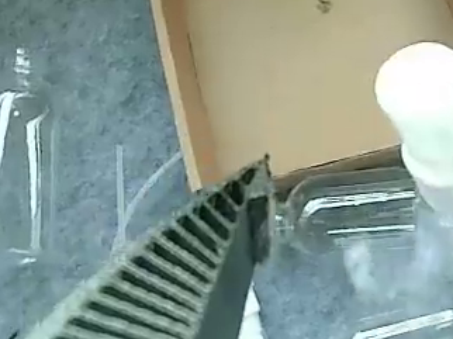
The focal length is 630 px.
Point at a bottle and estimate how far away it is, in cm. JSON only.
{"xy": [20, 182], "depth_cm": 34.1}
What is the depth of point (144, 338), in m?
0.088
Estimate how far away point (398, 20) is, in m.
0.339
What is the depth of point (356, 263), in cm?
30.1
